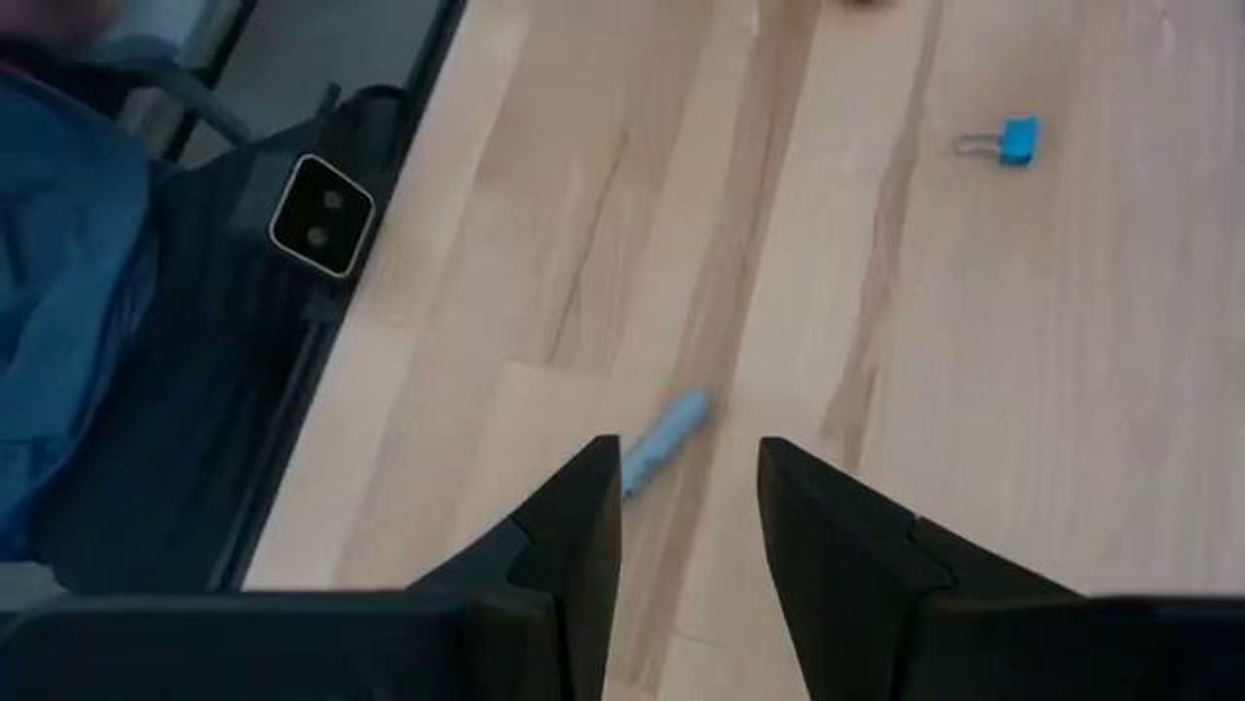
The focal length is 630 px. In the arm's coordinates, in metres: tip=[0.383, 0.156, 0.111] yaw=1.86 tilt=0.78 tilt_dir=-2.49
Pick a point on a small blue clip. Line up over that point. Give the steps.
Small blue clip: pixel (1008, 135)
Spot straight below the gripper: (769, 522)
Gap right in the picture ~ 0.095 m
Gap up in the picture ~ 0.128 m
Picture right, in the arm's axes = (cos(yaw), sin(yaw)) = (cos(1.86), sin(1.86)) = (-0.285, 0.958)
Picture up, in the arm's axes = (-sin(yaw), cos(yaw)) = (-0.958, -0.285)
Move = gap right * picture right + gap up * picture up = 0.095 * (-0.285, 0.958) + 0.128 * (-0.958, -0.285) = (-0.150, 0.055) m
Goal = tip + move = (0.383, 0.156) + (-0.150, 0.055) = (0.233, 0.211) m
Length of the move = sqrt((-0.150)**2 + 0.055**2) = 0.160 m
Lined up before moving (within 0.02 m)? 0.160 >= 0.02, so no
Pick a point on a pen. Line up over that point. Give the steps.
Pen: pixel (662, 439)
Spot straight below the gripper: (769, 522)
Gap right in the picture ~ -0.033 m
Gap up in the picture ~ 0.029 m
Picture right, in the arm's axes = (cos(yaw), sin(yaw)) = (cos(1.86), sin(1.86)) = (-0.285, 0.958)
Picture up, in the arm's axes = (-sin(yaw), cos(yaw)) = (-0.958, -0.285)
Move = gap right * picture right + gap up * picture up = -0.033 * (-0.285, 0.958) + 0.029 * (-0.958, -0.285) = (-0.018, -0.040) m
Goal = tip + move = (0.383, 0.156) + (-0.018, -0.040) = (0.365, 0.116) m
Length of the move = sqrt((-0.018)**2 + (-0.040)**2) = 0.044 m
Lined up before moving (within 0.02 m)? 0.044 >= 0.02, so no
